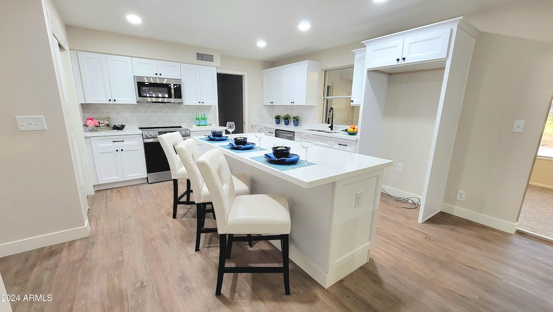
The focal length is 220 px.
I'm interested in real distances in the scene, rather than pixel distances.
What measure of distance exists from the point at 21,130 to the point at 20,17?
3.07 feet

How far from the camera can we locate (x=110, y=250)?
2104 millimetres

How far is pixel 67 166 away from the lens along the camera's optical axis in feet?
7.07

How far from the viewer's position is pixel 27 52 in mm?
1894

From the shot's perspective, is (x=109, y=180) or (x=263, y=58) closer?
(x=109, y=180)

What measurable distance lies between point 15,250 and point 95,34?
313cm

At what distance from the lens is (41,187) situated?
81.8 inches

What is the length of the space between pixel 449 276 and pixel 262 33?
147 inches

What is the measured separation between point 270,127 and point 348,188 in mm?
3624

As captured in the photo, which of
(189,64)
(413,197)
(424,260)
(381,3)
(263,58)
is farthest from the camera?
(263,58)

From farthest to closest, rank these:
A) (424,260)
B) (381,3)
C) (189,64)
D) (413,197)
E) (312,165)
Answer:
(189,64) → (413,197) → (381,3) → (424,260) → (312,165)

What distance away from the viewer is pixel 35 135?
2.00 metres

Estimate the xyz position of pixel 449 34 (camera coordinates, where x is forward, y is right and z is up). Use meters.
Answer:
(2.25, 1.75, 1.23)

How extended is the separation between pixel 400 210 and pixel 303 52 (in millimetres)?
3492

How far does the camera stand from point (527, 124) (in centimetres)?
229

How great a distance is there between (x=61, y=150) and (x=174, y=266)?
1.55 metres

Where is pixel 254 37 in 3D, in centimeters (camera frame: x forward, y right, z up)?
(370, -36, 197)

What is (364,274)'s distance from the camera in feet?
5.99

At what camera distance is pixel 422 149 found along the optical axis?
124 inches

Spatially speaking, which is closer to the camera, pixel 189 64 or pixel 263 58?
pixel 189 64

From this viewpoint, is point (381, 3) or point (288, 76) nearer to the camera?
point (381, 3)

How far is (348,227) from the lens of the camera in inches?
66.2

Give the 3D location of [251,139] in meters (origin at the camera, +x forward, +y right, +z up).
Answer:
(2.77, -0.31, 0.21)
